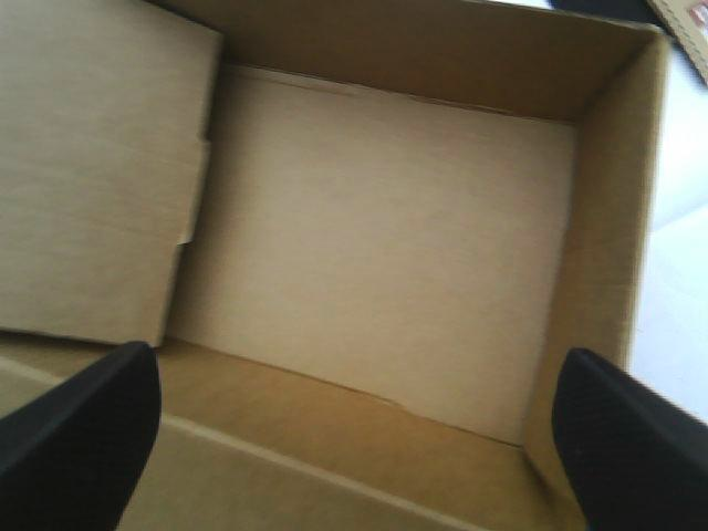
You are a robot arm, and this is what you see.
Query: In terms of distance to the camera, which is greater: the point at (x=542, y=276) or the point at (x=614, y=480)?
Result: The point at (x=542, y=276)
Query: What distance separates the point at (x=542, y=276) from the tray floor at (x=376, y=221) in centimeters?
Result: 9.7 centimetres
Query: How far off is the point at (x=243, y=226) from whoever took this picture in centimeters?
Result: 33.3 centimetres
